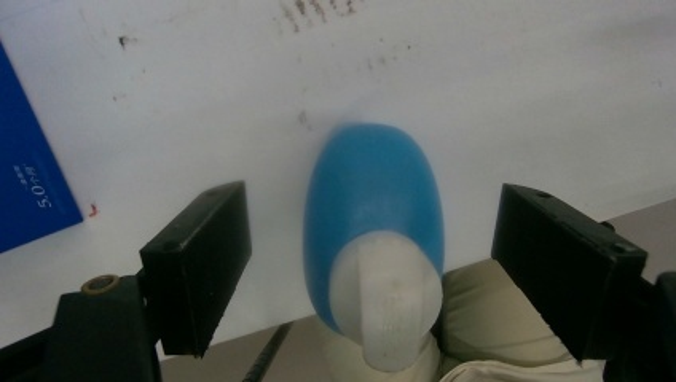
<question>How far away from the viewer does point column 35, row 54 sit, in centimetres? Number only.</question>
<answer>25.6</answer>
<question>depth from camera for point column 362, row 81
In centimetres, please. Number only.</question>
<answer>26.6</answer>
<question>quick q: point column 459, row 252 under 60 centimetres from the cam? Return a boolean.</question>
<answer>true</answer>
<question>Give me the range from the camera to point column 188, row 116. In centimetres, please. Number only.</question>
<answer>26.7</answer>
<question>Could you estimate how far point column 257, row 78 is from the camera, in centimetres? Number only.</question>
<answer>26.3</answer>
<question>please estimate depth for point column 341, row 132
In centimetres, please. Number only.</question>
<answer>26.8</answer>
<question>Depth estimate for point column 37, row 140, please. In centimetres, please. Number only.</question>
<answer>25.7</answer>
